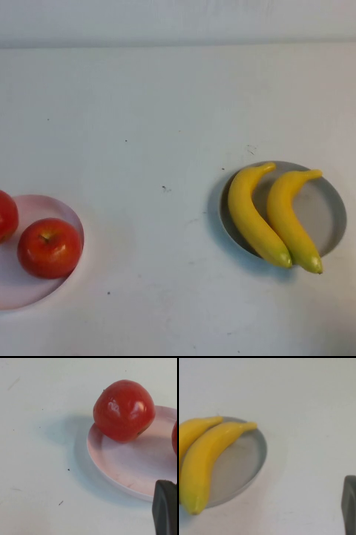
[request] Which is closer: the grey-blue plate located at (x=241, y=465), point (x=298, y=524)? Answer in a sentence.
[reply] That would be point (x=298, y=524).
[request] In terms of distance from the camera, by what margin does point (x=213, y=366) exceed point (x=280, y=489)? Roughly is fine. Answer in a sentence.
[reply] I'd say 24 centimetres.
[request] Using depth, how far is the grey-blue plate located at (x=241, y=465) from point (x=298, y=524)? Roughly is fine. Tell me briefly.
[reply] Around 12 centimetres, point to point.
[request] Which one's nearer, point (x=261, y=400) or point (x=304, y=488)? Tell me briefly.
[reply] Point (x=304, y=488), by the look of it.
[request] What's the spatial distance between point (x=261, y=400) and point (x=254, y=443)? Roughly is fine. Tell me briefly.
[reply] Around 12 centimetres.
